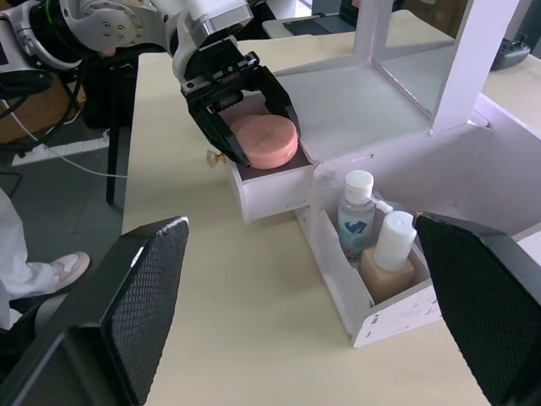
(1) Tell me the distance from the viewpoint to the white cap @ (x=397, y=236).
Solution: 0.234 m.
(2) gripper aperture needed for the white cap @ (x=397, y=236)?
Solution: 0.024 m.
